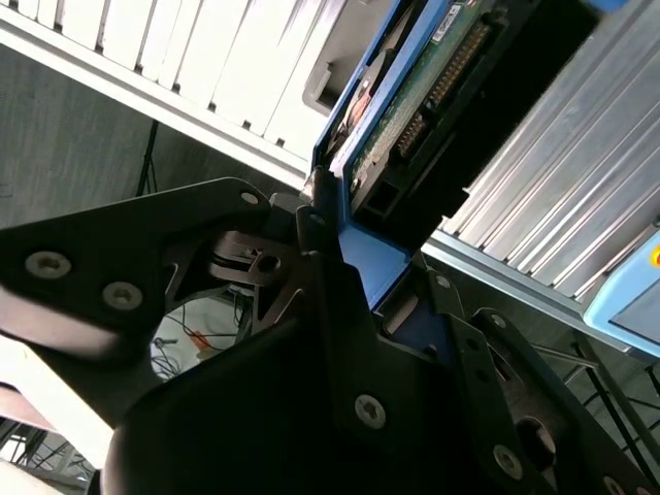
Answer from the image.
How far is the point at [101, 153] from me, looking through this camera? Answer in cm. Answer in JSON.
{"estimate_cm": 125.0}
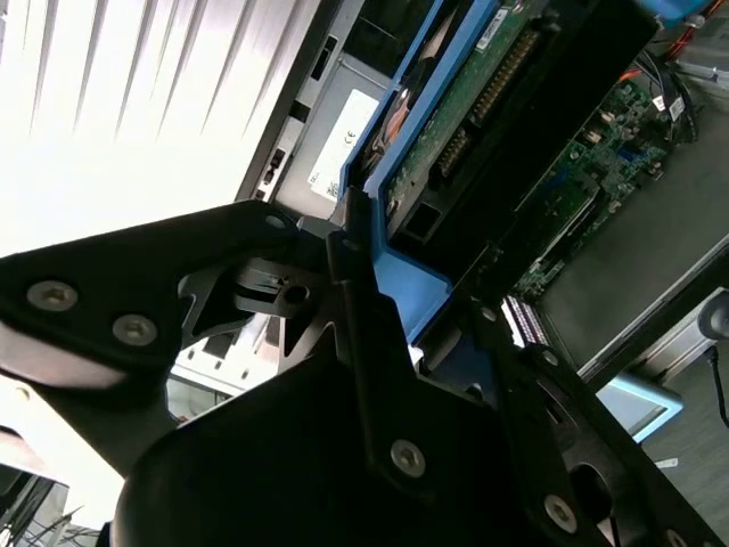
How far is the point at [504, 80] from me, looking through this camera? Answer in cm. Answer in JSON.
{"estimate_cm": 10.8}
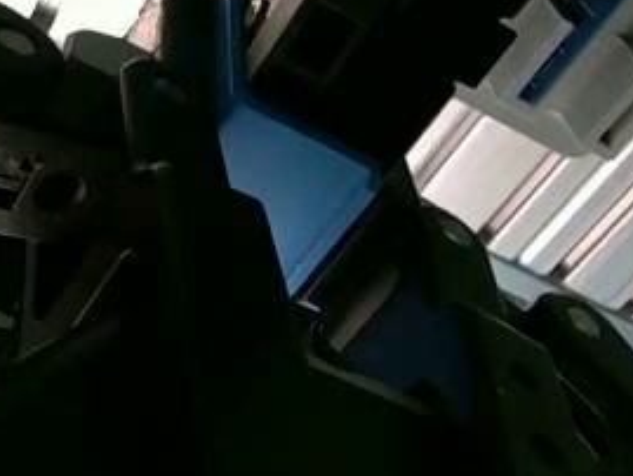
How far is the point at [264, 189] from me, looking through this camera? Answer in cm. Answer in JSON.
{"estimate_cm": 13.0}
